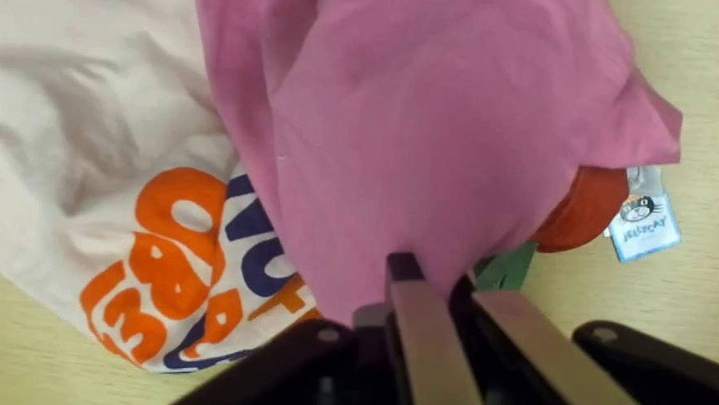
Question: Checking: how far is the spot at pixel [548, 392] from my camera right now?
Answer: approximately 0.099 meters

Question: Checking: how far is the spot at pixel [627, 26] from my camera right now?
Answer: approximately 0.316 meters

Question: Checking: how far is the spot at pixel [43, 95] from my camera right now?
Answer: approximately 0.321 meters

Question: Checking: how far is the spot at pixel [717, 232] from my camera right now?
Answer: approximately 0.334 meters

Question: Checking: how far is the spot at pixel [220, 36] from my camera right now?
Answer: approximately 0.294 meters

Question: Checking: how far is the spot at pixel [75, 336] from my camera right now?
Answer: approximately 0.364 meters

